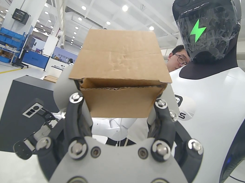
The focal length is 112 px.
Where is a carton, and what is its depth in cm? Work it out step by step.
Location: (119, 72)
Edge pixels: (70, 72), (169, 76)
Span in pixels = sqrt((169 - 70)^2 + (76 - 72)^2) = 99 px
Physical span: about 8.6 cm
Distance from the camera = focal length * physical span / span in pixels = 112 * 8.6 / 99 = 9.7 cm
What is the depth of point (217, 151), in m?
0.204
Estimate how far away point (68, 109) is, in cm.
8.1
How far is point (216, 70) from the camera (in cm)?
29.2
